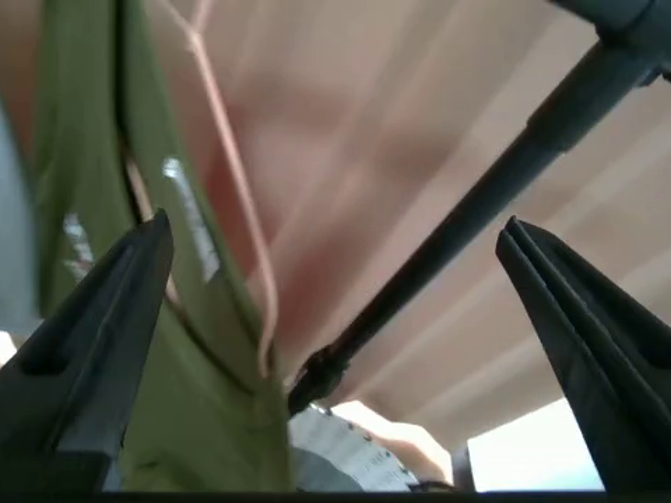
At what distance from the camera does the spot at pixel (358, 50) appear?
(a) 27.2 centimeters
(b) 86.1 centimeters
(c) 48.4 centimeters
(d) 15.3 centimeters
c

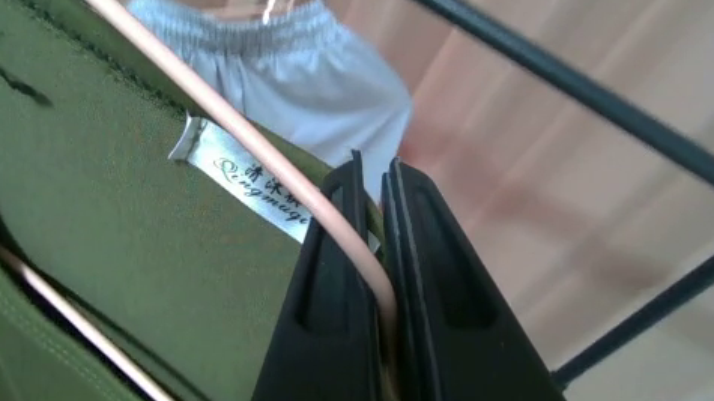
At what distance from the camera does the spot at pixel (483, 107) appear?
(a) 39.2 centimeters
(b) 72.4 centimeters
b

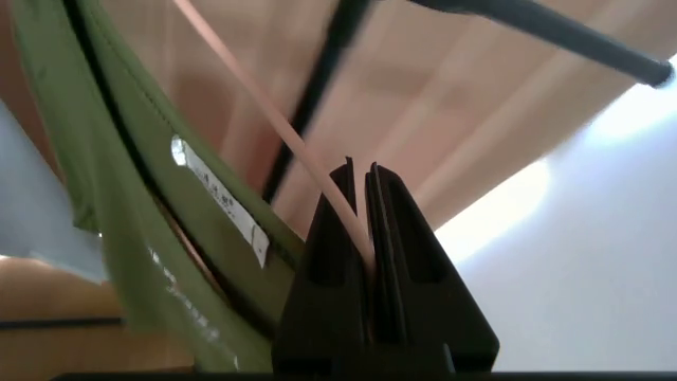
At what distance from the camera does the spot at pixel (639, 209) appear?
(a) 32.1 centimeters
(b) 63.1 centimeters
b

